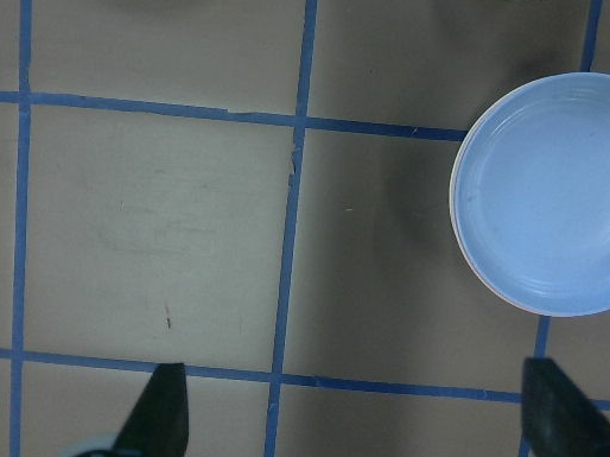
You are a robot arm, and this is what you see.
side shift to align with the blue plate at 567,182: right by 21.5 cm
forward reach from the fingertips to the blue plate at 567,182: 33.3 cm
